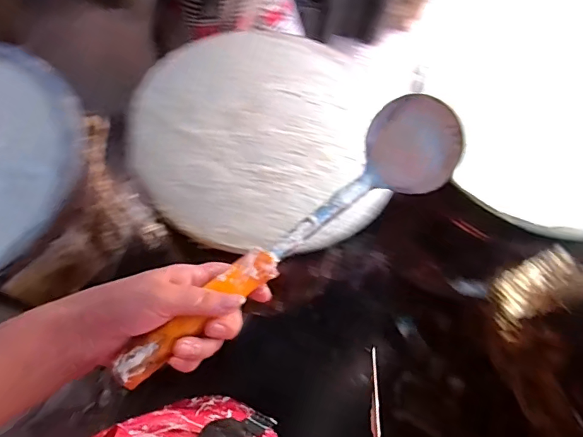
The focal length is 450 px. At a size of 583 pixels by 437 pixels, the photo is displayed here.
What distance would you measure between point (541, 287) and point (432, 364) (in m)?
0.47

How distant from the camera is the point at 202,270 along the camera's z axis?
37.2cm

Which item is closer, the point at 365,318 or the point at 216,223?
the point at 216,223

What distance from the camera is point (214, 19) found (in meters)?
1.05

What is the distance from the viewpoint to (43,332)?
1.022 ft

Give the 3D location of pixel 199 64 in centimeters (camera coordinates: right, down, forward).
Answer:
(-13.2, -22.1, 65.2)

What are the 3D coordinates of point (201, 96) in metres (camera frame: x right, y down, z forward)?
(-0.128, -0.173, 0.645)

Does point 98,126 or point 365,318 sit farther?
point 365,318

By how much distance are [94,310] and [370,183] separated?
26.8 cm

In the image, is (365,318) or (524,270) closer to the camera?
(524,270)

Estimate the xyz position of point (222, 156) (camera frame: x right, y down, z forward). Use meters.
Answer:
(-0.097, -0.087, 0.633)

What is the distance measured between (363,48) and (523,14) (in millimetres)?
602

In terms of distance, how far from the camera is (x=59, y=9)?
208.4 centimetres

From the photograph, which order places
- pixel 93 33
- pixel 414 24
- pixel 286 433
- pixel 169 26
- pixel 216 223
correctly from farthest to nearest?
pixel 414 24, pixel 93 33, pixel 286 433, pixel 169 26, pixel 216 223

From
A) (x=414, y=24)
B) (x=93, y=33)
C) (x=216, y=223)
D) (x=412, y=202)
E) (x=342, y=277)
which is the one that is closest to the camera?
(x=216, y=223)

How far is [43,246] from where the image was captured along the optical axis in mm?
901

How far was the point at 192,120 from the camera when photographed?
636 millimetres

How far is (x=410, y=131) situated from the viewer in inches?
17.56

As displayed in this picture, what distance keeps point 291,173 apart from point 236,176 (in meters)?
0.08

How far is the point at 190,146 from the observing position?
24.64 inches

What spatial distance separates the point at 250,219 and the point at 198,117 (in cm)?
16.9

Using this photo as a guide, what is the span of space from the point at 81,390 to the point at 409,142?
1.24 m

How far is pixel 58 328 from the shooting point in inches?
12.35
